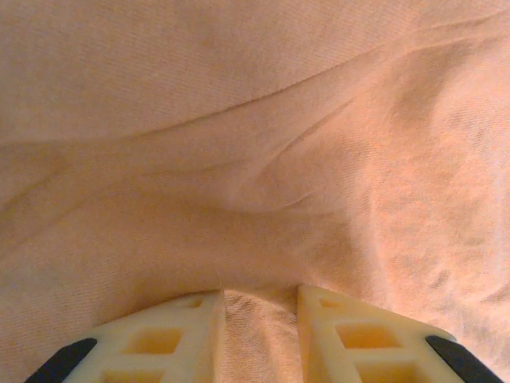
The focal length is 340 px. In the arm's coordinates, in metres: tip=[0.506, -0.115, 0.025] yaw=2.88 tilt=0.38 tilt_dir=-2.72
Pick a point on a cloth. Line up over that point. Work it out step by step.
Cloth: at (252, 136)
Going straight down, the gripper lands at: (257, 302)
Offset right in the picture: about -0.002 m
Offset up in the picture: about 0.047 m
Picture right, in the arm's axes = (cos(yaw), sin(yaw)) = (cos(2.88), sin(2.88)) = (-0.966, 0.259)
Picture up, in the arm's axes = (-sin(yaw), cos(yaw)) = (-0.259, -0.966)
Move = offset right * picture right + offset up * picture up = -0.002 * (-0.966, 0.259) + 0.047 * (-0.259, -0.966) = (-0.010, -0.046) m
Goal = tip + move = (0.506, -0.115) + (-0.010, -0.046) = (0.496, -0.161) m
Length of the move = sqrt((-0.010)^2 + (-0.046)^2) = 0.047 m
Lined up before moving (within 0.02 m)? 0.047 >= 0.02, so no
